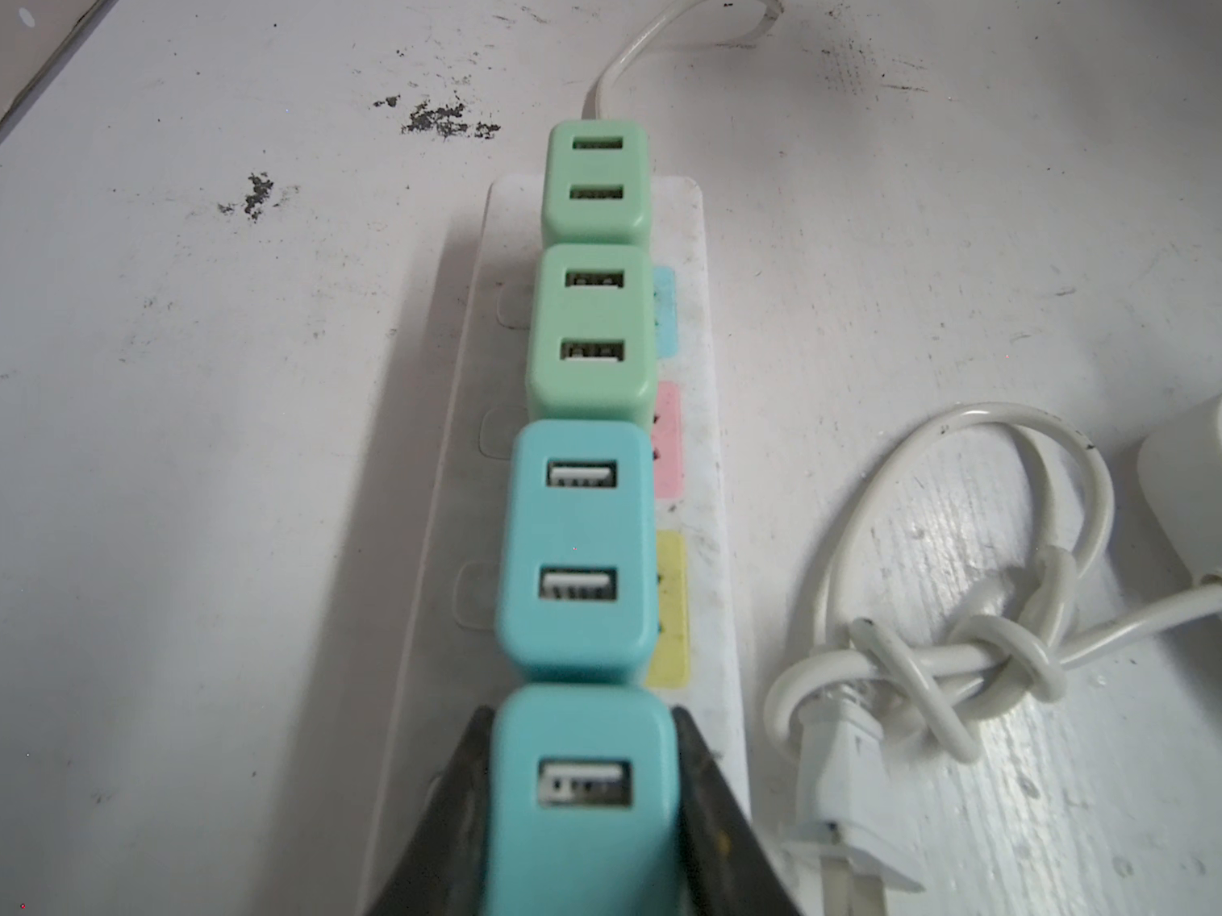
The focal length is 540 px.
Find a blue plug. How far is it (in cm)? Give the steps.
Location: (581, 796)
Opposite edges: (492, 800), (679, 800)
Size in pixels = 679 - 492 = 187 px
Real size ~ 2.4 cm
Depth = focal length * real size / size in pixels = 540 * 2.4 / 187 = 6.9 cm
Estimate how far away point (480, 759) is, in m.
0.079
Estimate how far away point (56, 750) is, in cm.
14.5
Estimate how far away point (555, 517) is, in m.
0.089
